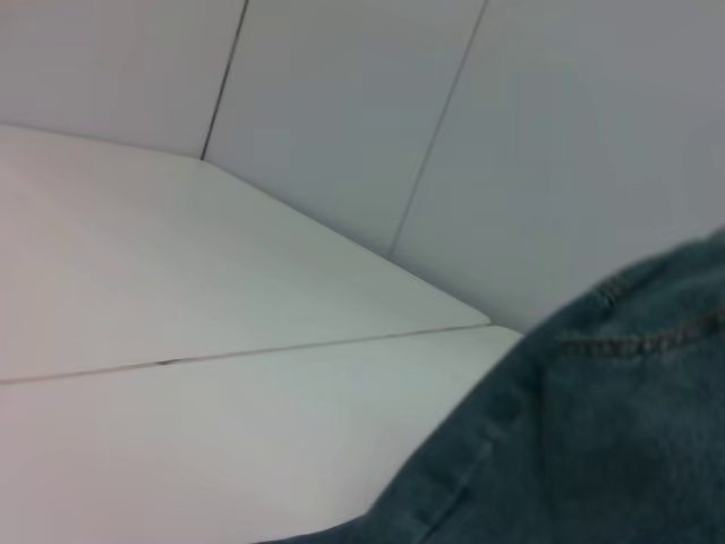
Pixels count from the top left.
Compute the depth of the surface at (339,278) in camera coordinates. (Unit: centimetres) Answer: 75.0 centimeters
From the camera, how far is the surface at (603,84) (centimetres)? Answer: 74.8 centimeters
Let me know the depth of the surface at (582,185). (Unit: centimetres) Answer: 76.6 centimeters
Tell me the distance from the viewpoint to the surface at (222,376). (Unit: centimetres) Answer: 44.4 centimeters
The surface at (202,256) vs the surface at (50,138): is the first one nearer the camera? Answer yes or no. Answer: yes
